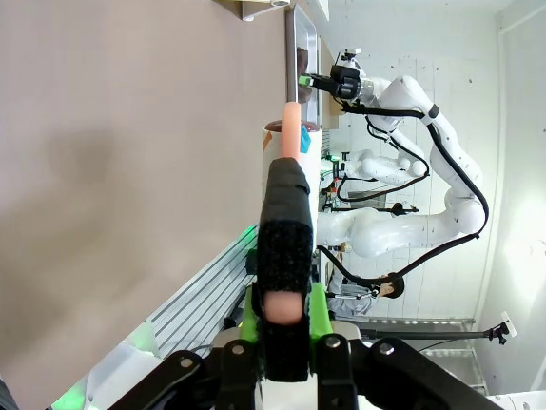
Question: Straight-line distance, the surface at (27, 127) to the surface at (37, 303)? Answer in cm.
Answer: Roughly 11.4 centimetres.

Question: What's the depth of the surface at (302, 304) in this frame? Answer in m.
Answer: I'd say 0.113 metres.

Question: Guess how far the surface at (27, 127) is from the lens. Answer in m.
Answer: It's about 0.176 metres away.

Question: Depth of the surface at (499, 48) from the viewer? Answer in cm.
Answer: Estimated at 341.2 centimetres.

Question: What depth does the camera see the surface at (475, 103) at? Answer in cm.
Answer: 369.8 centimetres.

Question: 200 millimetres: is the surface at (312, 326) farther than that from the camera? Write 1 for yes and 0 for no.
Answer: 0

